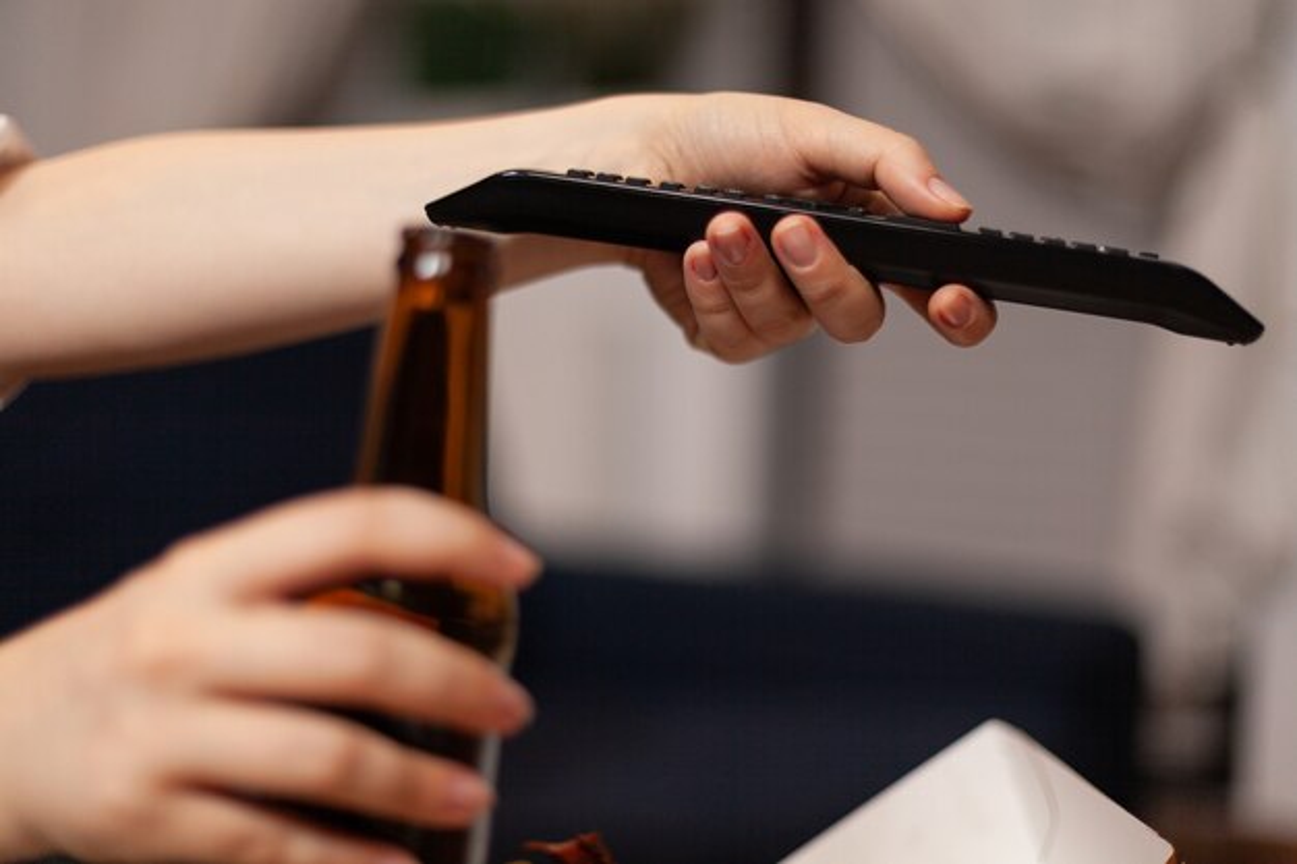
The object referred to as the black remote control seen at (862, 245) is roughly 210 millimetres long.
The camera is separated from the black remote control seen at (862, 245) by 626 millimetres.
